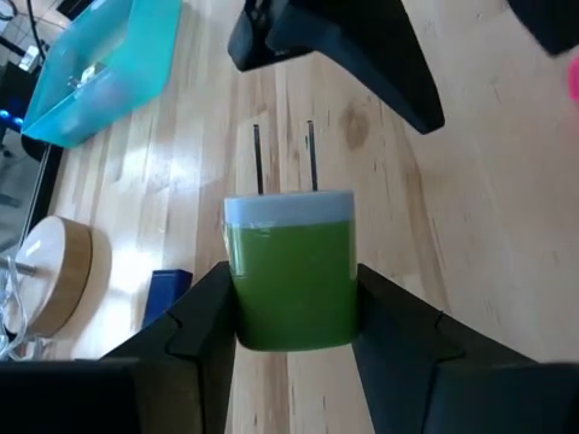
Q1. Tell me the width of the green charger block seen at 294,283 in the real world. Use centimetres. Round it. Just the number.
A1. 3

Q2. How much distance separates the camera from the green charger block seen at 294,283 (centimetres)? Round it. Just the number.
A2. 8

